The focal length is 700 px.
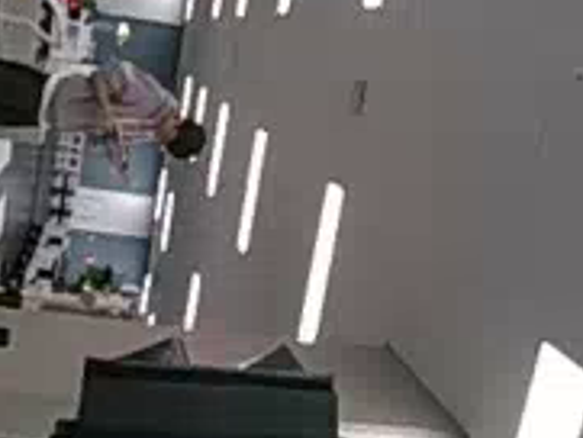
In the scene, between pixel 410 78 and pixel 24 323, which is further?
pixel 410 78

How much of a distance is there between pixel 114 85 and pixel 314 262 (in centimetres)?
220.6

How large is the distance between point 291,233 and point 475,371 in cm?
277.1

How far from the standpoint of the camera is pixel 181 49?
12.919m

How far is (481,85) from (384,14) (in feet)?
4.470

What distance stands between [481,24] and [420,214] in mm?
944

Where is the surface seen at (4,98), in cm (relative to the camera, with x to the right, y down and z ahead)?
(-140.6, -58.9, 323.5)

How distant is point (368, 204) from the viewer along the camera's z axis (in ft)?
13.853

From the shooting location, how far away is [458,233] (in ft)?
10.536

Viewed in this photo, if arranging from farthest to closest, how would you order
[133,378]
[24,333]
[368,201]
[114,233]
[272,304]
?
[114,233], [272,304], [368,201], [24,333], [133,378]

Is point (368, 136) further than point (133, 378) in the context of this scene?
Yes

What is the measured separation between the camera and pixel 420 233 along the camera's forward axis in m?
3.538

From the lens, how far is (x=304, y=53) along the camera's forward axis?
5.876 metres

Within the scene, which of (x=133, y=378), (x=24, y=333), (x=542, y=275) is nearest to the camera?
(x=133, y=378)

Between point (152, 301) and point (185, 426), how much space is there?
10.516 metres

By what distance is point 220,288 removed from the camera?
25.594 ft

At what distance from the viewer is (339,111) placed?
4857 mm

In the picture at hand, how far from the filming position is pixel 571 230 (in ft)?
8.200

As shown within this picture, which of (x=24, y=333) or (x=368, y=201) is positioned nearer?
(x=24, y=333)

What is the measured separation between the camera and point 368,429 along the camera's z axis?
288.4cm

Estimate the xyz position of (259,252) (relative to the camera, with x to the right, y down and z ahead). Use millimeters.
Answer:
(-317, 301, 6461)

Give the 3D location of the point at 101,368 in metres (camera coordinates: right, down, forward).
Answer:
(-0.520, 0.408, 1.887)

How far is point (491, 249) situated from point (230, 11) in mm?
7109
